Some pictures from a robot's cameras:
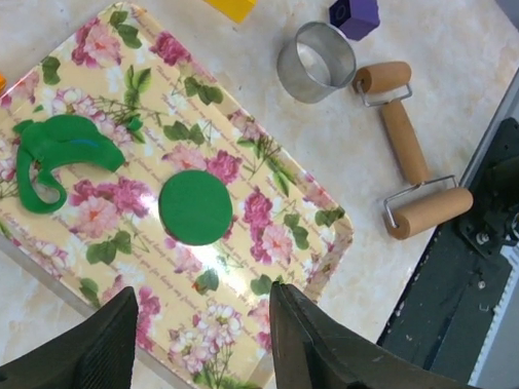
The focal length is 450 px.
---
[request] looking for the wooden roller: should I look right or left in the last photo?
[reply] Right.
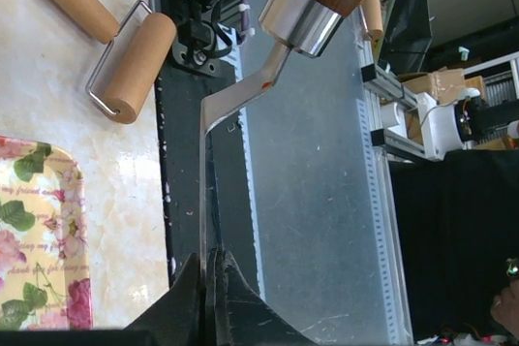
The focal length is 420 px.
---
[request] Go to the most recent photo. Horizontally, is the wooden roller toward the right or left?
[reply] Left.
